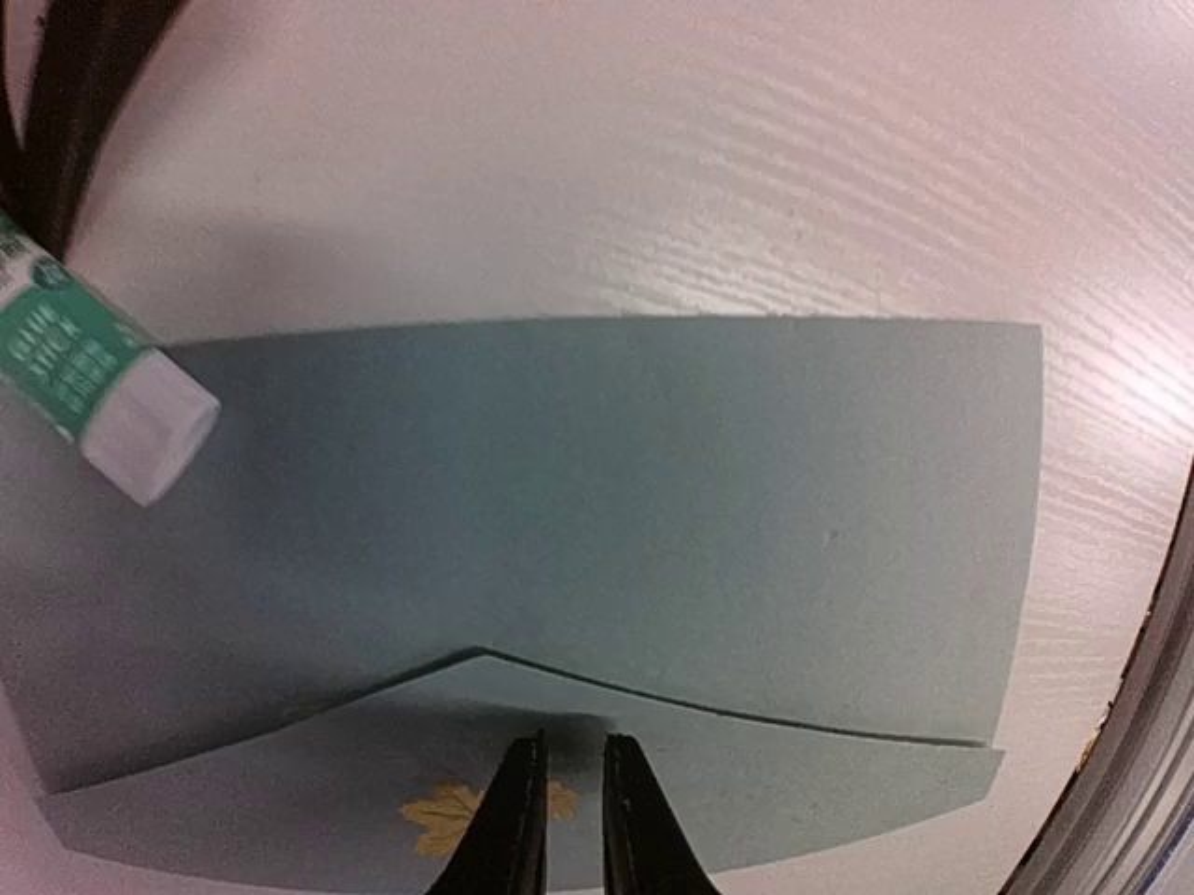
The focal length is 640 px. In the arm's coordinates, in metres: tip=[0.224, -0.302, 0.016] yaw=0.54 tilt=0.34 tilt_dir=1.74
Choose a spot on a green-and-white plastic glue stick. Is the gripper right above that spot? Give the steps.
Green-and-white plastic glue stick: pixel (103, 385)
Going straight down, the gripper lands at: (570, 728)
Gap right in the image ~ -0.069 m
Gap up in the image ~ 0.062 m
Image right, in the arm's axes = (cos(yaw), sin(yaw)) = (cos(0.54), sin(0.54)) = (0.858, 0.514)
Image up, in the arm's axes = (-sin(yaw), cos(yaw)) = (-0.514, 0.858)
Move = gap right * image right + gap up * image up = -0.069 * (0.858, 0.514) + 0.062 * (-0.514, 0.858) = (-0.091, 0.018) m
Goal = tip + move = (0.224, -0.302) + (-0.091, 0.018) = (0.133, -0.284) m
Length of the move = sqrt((-0.091)**2 + 0.018**2) = 0.093 m
Lined up (within 0.02 m)? 0.093 >= 0.02, so no
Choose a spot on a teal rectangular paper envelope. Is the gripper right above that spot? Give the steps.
Teal rectangular paper envelope: pixel (616, 504)
Going straight down, the gripper lands at: (570, 728)
Gap right in the image ~ 0.007 m
Gap up in the image ~ 0.041 m
Image right, in the arm's axes = (cos(yaw), sin(yaw)) = (cos(0.54), sin(0.54)) = (0.858, 0.514)
Image up, in the arm's axes = (-sin(yaw), cos(yaw)) = (-0.514, 0.858)
Move = gap right * image right + gap up * image up = 0.007 * (0.858, 0.514) + 0.041 * (-0.514, 0.858) = (-0.015, 0.039) m
Goal = tip + move = (0.224, -0.302) + (-0.015, 0.039) = (0.209, -0.263) m
Length of the move = sqrt((-0.015)**2 + 0.039**2) = 0.042 m
Lined up (within 0.02 m)? 0.042 >= 0.02, so no
